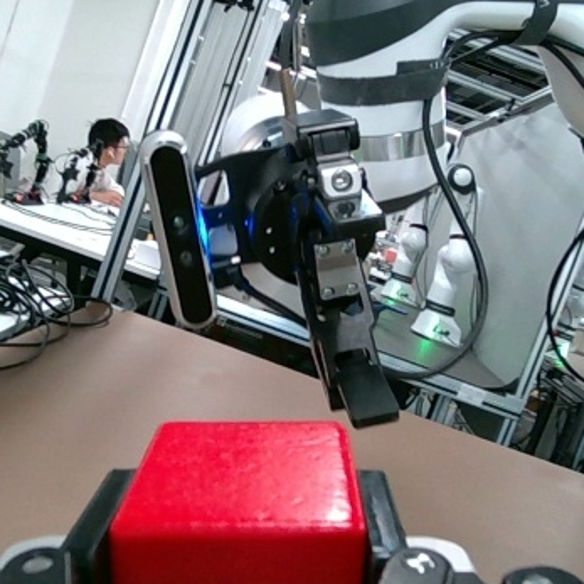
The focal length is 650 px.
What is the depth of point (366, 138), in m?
0.451
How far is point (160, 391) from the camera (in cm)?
102.4
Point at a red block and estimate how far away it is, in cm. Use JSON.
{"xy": [238, 537], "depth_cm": 12.7}
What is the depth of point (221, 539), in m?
0.127
